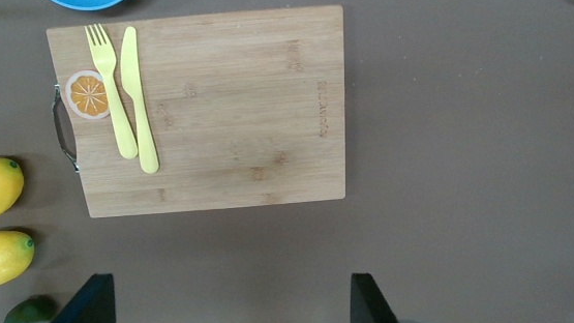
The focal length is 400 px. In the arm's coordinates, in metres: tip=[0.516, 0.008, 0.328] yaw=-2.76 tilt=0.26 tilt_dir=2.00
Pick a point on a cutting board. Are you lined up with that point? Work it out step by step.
Cutting board: pixel (245, 87)
Where the gripper would land: (246, 91)
Offset right in the image ~ 0.000 m
Offset up in the image ~ 0.004 m
Image right, in the arm's axes = (cos(yaw), sin(yaw)) = (cos(-2.76), sin(-2.76)) = (-0.928, -0.372)
Image up, in the arm's axes = (-sin(yaw), cos(yaw)) = (0.372, -0.928)
Move = offset right * image right + offset up * image up = 0.000 * (-0.928, -0.372) + 0.004 * (0.372, -0.928) = (0.001, -0.004) m
New position = tip + move = (0.516, 0.008) + (0.001, -0.004) = (0.517, 0.004) m
Length of the move = sqrt(0.001**2 + (-0.004)**2) = 0.004 m
Lined up (within 0.02 m)? 0.004 < 0.02, so yes
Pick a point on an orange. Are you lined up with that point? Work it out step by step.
Orange: pixel (86, 92)
Where the gripper would land: (246, 91)
Offset right in the image ~ -0.183 m
Offset up in the image ~ 0.004 m
Image right, in the arm's axes = (cos(yaw), sin(yaw)) = (cos(-2.76), sin(-2.76)) = (-0.928, -0.372)
Image up, in the arm's axes = (-sin(yaw), cos(yaw)) = (0.372, -0.928)
Move = offset right * image right + offset up * image up = -0.183 * (-0.928, -0.372) + 0.004 * (0.372, -0.928) = (0.171, 0.064) m
New position = tip + move = (0.516, 0.008) + (0.171, 0.064) = (0.687, 0.072) m
Length of the move = sqrt(0.171**2 + 0.064**2) = 0.183 m
Lined up (within 0.02 m)? 0.183 >= 0.02, so no
